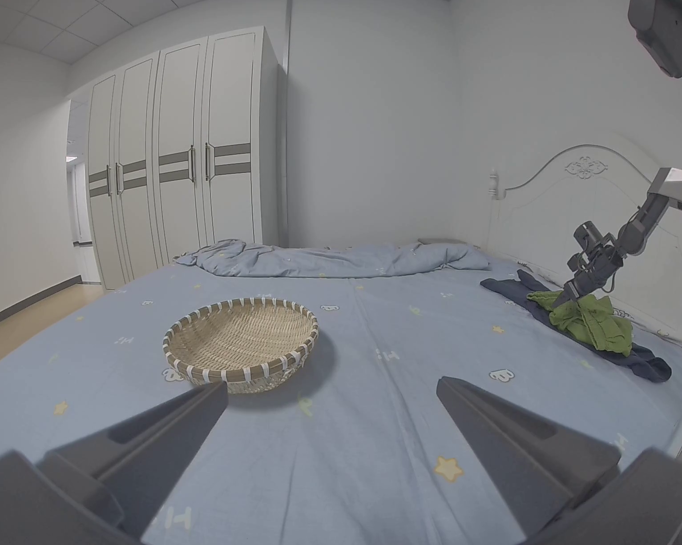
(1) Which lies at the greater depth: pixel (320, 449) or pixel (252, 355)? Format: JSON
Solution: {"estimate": "pixel (252, 355)"}
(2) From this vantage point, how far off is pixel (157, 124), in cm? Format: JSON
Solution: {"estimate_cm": 110.3}
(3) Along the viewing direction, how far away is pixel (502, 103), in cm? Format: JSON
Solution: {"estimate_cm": 112.0}
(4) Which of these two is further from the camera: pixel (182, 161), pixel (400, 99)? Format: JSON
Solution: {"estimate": "pixel (400, 99)"}
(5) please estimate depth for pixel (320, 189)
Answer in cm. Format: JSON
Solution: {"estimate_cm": 180.5}
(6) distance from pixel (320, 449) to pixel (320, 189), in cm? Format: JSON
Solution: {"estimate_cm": 180.5}
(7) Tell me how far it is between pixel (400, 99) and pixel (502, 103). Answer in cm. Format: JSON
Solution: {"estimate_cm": 81.8}
